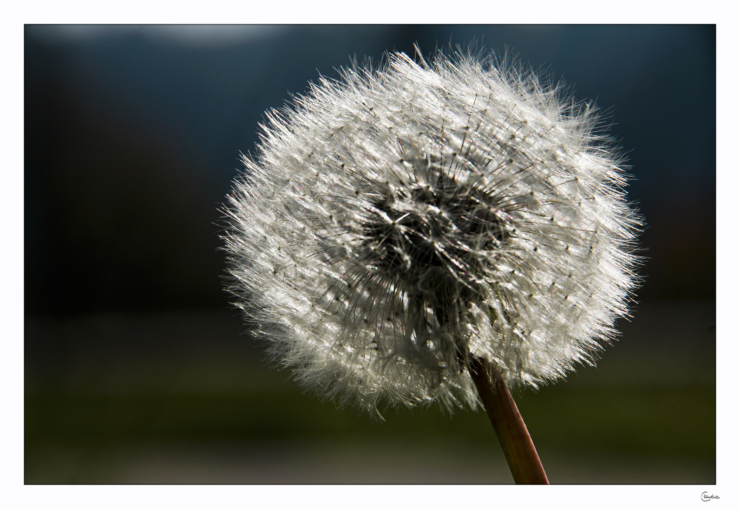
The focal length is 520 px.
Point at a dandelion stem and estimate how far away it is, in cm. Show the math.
Pixel: (508, 424)
Opposite edges: (477, 358), (535, 484)
Span in the image = sqrt((535 - 477)^2 + (484 - 358)^2) = 139 px
Actual span: about 1.4 cm
Depth = focal length * actual span / span in the image = 520 * 1.4 / 139 = 5.2 cm
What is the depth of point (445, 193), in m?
0.053
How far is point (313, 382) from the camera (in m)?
0.065
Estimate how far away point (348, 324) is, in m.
0.056
